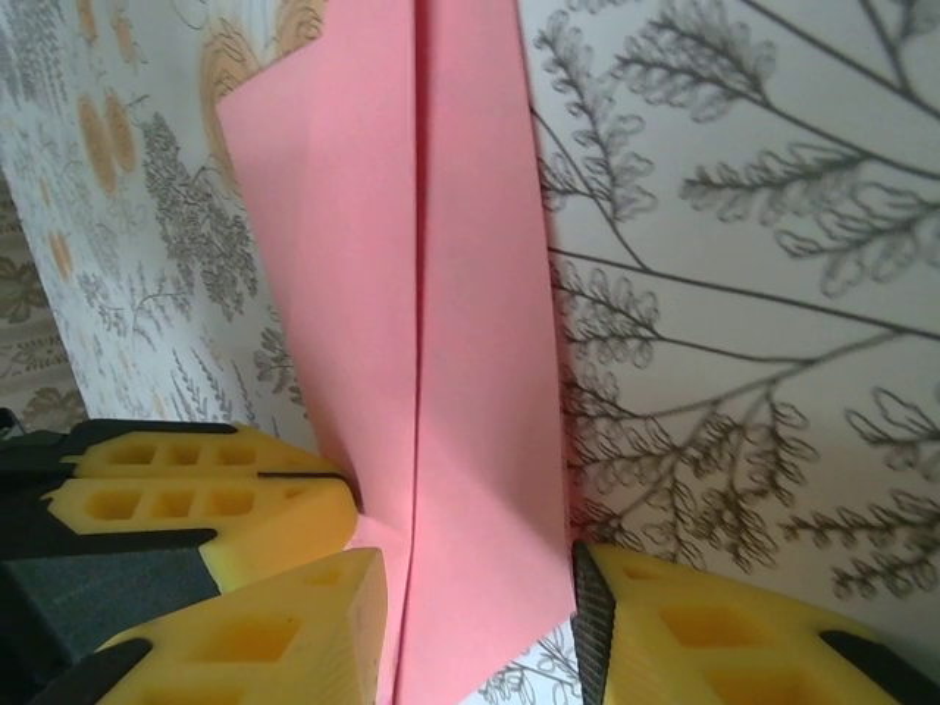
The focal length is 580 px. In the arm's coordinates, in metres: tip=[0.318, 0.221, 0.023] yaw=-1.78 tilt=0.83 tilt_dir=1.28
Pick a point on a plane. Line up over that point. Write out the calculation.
Plane: at (439, 294)
Going straight down, the gripper lands at: (527, 539)
Error right in the image ≈ -0.021 m
Error up in the image ≈ 0.041 m
Image right, in the arm's axes = (cos(yaw), sin(yaw)) = (cos(-1.78), sin(-1.78)) = (-0.208, -0.978)
Image up, in the arm's axes = (-sin(yaw), cos(yaw)) = (0.978, -0.208)
Move = error right × image right + error up × image up = -0.021 × (-0.208, -0.978) + 0.041 × (0.978, -0.208) = (0.044, 0.012) m
Goal = tip + move = (0.318, 0.221) + (0.044, 0.012) = (0.362, 0.233) m
Length of the move = √(0.044² + 0.012²) = 0.046 m
Lined up to begin with (within 0.02 m)? 0.046 ≥ 0.02, so no
